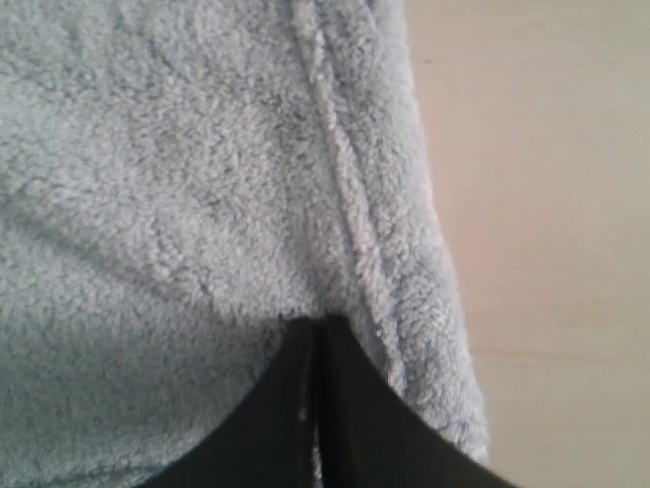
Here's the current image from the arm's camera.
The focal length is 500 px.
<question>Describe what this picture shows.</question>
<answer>A close-up of a fluffy grey cloth lying on a pale wood-like surface, with dark gripper fingers at the bottom edge.</answer>
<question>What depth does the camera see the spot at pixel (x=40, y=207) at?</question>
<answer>It's 10.1 cm away.</answer>
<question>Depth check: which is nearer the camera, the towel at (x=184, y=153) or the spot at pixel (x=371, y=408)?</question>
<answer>The spot at pixel (x=371, y=408) is closest.</answer>
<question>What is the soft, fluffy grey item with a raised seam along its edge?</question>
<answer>It looks like a grey towel or similar plush cloth.</answer>
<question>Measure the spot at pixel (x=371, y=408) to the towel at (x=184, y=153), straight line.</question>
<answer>About 6.3 cm apart.</answer>
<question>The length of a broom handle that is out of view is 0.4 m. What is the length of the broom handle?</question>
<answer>0.4 m</answer>
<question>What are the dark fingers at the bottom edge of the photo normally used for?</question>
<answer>They are used for gripping and picking up objects.</answer>
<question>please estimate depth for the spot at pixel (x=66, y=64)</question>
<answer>The camera is 10.1 cm from the spot at pixel (x=66, y=64).</answer>
